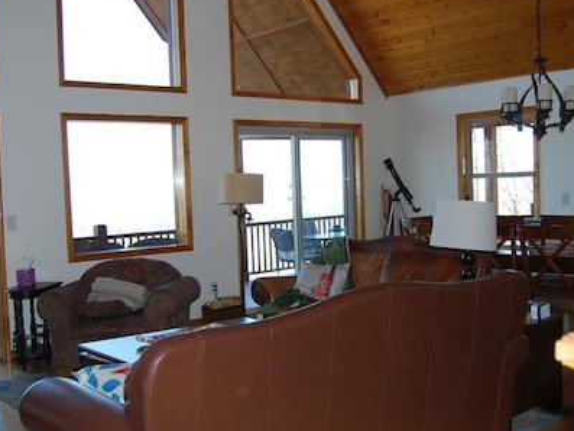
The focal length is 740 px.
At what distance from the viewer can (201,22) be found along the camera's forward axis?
7.32 meters

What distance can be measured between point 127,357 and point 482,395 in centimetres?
196

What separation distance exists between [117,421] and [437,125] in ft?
23.4

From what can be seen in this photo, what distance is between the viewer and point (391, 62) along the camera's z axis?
862cm

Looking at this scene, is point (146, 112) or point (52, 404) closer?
point (52, 404)

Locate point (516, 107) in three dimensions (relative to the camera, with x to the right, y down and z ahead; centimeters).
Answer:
(170, -80, 545)

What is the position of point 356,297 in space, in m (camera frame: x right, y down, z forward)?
(0.24, 0.29, 2.57)

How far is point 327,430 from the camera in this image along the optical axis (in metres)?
2.61

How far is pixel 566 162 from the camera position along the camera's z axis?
7.61 meters

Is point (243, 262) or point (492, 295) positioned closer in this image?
point (492, 295)

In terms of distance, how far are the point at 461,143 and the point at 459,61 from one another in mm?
996

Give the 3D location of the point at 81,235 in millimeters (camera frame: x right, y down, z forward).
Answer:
(-1855, 177, 6642)

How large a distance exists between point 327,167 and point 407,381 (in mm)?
5922

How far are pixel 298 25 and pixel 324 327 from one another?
6.39 meters

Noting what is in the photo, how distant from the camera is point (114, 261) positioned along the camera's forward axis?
245 inches

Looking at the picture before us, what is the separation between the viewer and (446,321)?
2.98m

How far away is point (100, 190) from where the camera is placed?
22.2 feet

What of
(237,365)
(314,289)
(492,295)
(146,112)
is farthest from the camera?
(146,112)

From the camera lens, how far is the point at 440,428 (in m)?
3.15

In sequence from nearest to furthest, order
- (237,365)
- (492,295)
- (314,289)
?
1. (237,365)
2. (492,295)
3. (314,289)

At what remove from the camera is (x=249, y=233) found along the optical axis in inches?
324

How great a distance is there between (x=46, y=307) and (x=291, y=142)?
372 cm

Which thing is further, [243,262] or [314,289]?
[243,262]
